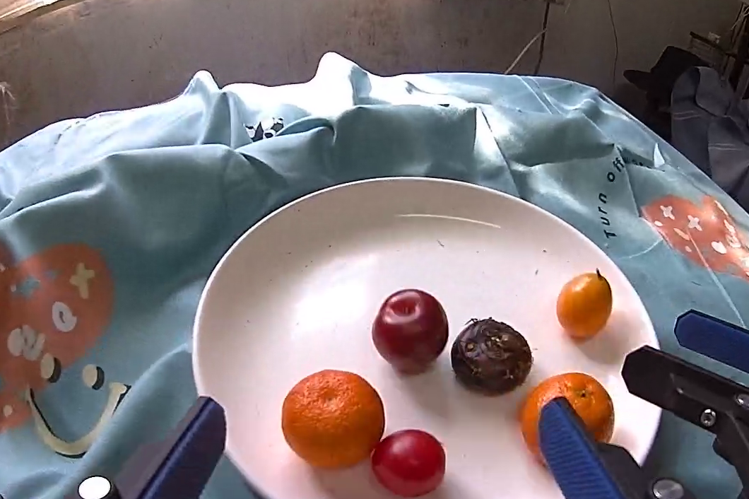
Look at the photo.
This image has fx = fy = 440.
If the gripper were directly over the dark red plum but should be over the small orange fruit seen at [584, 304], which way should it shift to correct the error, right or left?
right
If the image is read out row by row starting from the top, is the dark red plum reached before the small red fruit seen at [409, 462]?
yes
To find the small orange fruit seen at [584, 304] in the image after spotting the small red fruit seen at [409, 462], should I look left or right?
right
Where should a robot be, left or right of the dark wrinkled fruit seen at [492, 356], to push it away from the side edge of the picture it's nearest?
right
